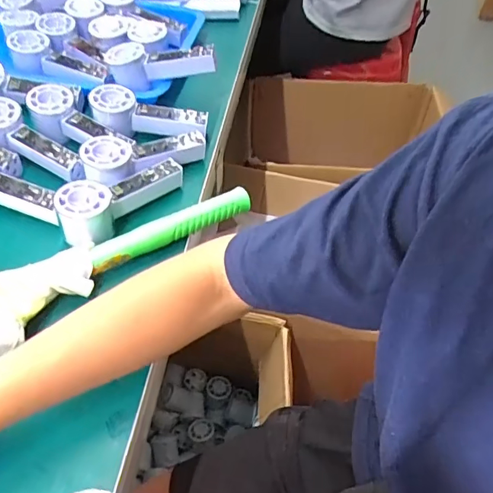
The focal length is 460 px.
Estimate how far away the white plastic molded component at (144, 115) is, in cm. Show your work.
Opposite edges: (87, 98), (205, 135)
Physical span ≈ 16.4 cm
Apparent span = sqrt((205 - 87)^2 + (135 - 98)^2) = 124 px
Depth = focal length * physical span / apparent span = 460 * 16.4 / 124 = 60.8 cm
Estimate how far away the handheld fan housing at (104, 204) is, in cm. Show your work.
Opposite edges: (56, 214), (182, 184)
Physical span ≈ 14.7 cm
Apparent span = sqrt((182 - 56)^2 + (214 - 184)^2) = 130 px
Depth = focal length * physical span / apparent span = 460 * 14.7 / 130 = 52.0 cm
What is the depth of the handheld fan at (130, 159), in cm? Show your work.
Opposite edges: (81, 162), (204, 157)
Physical span ≈ 15.1 cm
Apparent span = sqrt((204 - 81)^2 + (162 - 157)^2) = 123 px
Depth = focal length * physical span / apparent span = 460 * 15.1 / 123 = 56.5 cm
